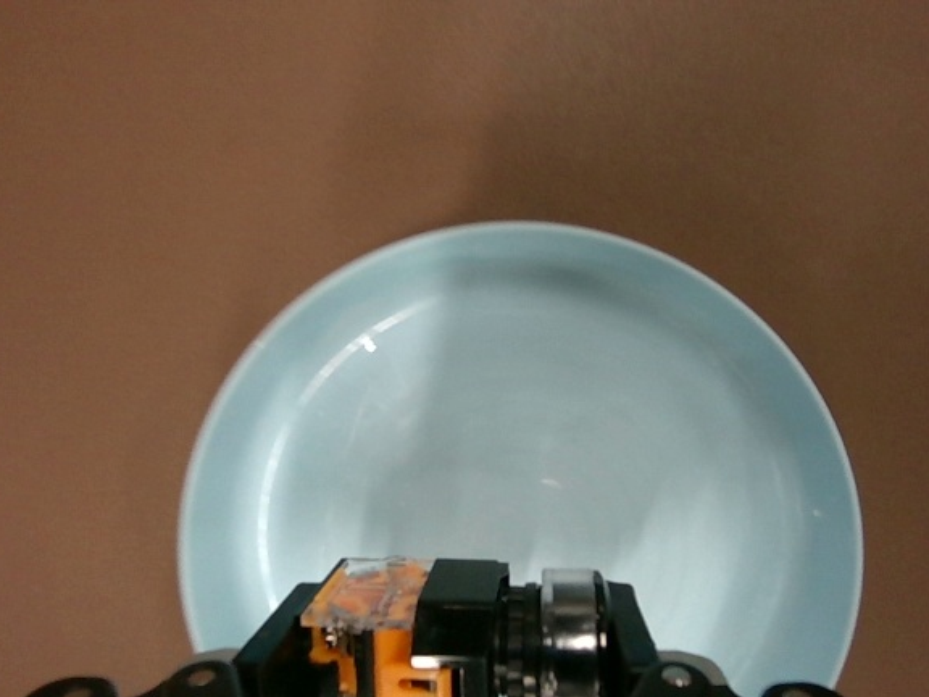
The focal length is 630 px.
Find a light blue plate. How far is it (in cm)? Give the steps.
Pixel: (536, 396)
Edge pixels: (207, 422), (851, 478)
Apparent size = sqrt((851 - 207)**2 + (478 - 422)**2) = 646 px
True size ~ 17.1 cm
Depth = focal length * true size / apparent size = 630 * 17.1 / 646 = 16.7 cm
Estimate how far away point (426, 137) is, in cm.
17.8
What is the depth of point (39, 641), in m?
0.196
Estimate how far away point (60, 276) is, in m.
0.184
